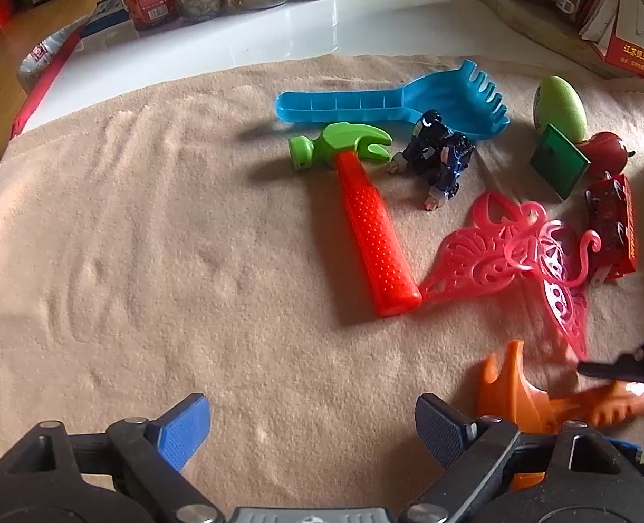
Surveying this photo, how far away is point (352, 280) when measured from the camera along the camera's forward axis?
245 millimetres

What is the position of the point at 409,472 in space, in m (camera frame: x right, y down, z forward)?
(0.049, 0.114, 0.188)

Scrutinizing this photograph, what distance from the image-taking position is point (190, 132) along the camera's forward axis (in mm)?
318

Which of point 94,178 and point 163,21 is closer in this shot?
point 94,178

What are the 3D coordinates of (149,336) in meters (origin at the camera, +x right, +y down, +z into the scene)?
(-0.111, 0.046, 0.232)

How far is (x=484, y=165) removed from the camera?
285mm

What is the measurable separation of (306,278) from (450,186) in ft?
0.390

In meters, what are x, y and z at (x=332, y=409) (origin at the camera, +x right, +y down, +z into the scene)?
(0.006, 0.082, 0.208)

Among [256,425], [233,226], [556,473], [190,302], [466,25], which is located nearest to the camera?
[556,473]

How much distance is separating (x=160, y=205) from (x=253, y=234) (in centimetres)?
8.3

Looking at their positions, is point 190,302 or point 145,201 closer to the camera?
point 190,302

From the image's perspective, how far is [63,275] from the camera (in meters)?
0.257

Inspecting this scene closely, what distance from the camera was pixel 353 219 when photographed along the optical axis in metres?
0.248

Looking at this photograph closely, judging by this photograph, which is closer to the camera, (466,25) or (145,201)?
(145,201)

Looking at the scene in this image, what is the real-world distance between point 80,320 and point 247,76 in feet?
0.894

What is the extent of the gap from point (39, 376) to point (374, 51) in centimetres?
42.6

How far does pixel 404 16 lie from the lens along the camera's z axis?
1.373ft

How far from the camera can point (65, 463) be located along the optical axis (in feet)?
0.203

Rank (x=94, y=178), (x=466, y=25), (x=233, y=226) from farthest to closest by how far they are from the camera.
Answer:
1. (x=466, y=25)
2. (x=94, y=178)
3. (x=233, y=226)

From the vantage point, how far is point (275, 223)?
267 mm

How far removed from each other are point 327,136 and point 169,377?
0.638 ft

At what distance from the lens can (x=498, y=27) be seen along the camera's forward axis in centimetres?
41.4

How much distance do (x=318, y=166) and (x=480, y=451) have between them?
243mm
